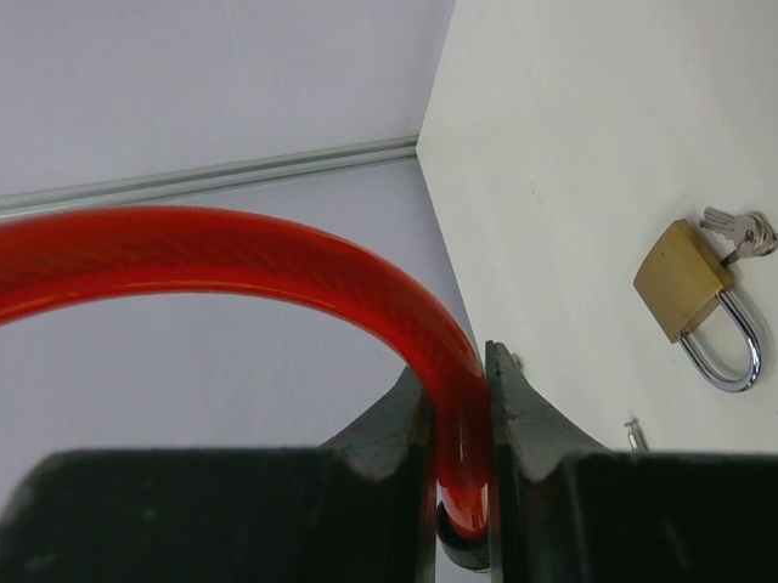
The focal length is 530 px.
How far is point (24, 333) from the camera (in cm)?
68.5
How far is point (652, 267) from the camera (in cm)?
33.8
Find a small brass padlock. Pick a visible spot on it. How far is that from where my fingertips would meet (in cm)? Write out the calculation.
Where the fingertips would meet: at (463, 352), depth ≈ 15.0 cm
Small brass padlock: at (681, 282), depth ≈ 31.7 cm
Ahead = object depth - fingertip depth = 31.7 - 15.0 = 16.7 cm
Right of the fingertips ≈ 13.0 cm
Down from the fingertips ≈ -2.3 cm
Straight-line distance = √(ahead² + right² + down²) = √(16.7² + 13.0² + (-2.3)²) = 21.3 cm
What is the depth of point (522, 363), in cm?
63.3
